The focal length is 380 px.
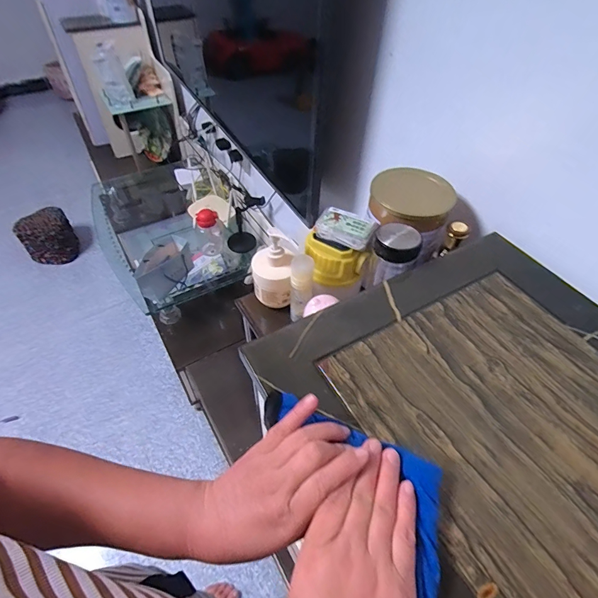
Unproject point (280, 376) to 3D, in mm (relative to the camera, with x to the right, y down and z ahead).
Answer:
(-20, 84, 410)

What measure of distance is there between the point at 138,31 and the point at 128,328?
1.32 m

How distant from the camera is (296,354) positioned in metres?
0.43

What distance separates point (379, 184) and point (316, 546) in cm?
49.3

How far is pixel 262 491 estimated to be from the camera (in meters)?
0.33

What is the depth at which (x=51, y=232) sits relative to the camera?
191.1 cm

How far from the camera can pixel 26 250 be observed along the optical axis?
1970mm

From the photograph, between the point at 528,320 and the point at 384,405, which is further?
the point at 528,320

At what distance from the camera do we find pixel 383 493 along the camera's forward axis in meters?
0.32

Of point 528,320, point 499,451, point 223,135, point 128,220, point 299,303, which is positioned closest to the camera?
point 499,451

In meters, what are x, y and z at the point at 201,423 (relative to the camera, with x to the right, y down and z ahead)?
(-0.392, 0.500, 1.520)

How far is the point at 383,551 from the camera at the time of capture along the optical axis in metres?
0.28

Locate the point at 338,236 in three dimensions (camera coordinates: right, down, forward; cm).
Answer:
(6.1, -9.5, 57.9)

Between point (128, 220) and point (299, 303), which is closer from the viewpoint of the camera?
point (299, 303)

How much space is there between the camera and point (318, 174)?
33.03 inches

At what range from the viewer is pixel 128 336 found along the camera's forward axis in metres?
1.79

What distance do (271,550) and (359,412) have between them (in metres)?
0.15

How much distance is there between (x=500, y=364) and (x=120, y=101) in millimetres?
1837

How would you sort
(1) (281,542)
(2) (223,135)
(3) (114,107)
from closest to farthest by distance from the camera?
(1) (281,542) → (2) (223,135) → (3) (114,107)

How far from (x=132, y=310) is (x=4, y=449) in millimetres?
1632

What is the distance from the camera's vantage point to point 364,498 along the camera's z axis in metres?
0.31

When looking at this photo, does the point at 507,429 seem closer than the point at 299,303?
Yes

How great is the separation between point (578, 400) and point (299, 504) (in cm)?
31.6
